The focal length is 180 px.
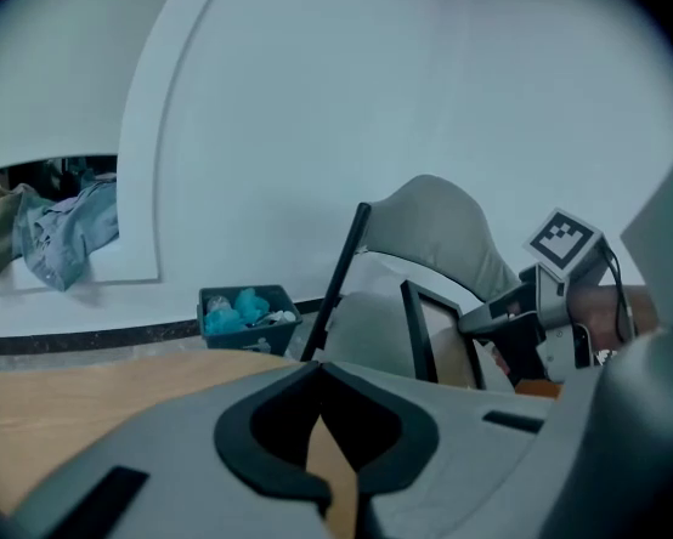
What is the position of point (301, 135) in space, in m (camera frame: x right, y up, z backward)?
(-0.100, 0.416, -0.490)

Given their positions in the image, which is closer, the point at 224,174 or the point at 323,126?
the point at 224,174

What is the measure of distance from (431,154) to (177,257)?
3.655ft

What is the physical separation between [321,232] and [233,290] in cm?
40.4

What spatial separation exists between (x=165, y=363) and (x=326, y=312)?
0.732 ft

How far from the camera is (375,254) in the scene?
0.918 m

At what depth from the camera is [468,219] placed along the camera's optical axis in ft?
1.646

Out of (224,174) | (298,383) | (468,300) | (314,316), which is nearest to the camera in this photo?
(298,383)

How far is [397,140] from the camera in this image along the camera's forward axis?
2.457ft

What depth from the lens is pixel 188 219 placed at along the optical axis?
402 millimetres

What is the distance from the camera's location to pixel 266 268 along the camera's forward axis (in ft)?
2.139

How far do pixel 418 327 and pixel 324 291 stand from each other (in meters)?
0.776

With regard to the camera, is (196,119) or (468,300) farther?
(468,300)

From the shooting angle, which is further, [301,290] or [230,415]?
[301,290]

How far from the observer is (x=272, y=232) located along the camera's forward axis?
0.600 metres

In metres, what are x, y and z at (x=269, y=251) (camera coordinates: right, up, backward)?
(-0.238, 0.064, -0.624)

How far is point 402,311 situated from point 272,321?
0.348 meters

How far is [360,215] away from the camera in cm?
26.4

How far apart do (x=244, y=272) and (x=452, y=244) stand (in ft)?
2.259

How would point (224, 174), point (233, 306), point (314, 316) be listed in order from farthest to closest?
1. point (314, 316)
2. point (233, 306)
3. point (224, 174)

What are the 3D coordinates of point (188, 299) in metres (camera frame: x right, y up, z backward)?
(-0.488, -0.098, -0.499)

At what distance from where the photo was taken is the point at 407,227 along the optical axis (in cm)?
50.8

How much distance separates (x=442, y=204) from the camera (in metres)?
0.507
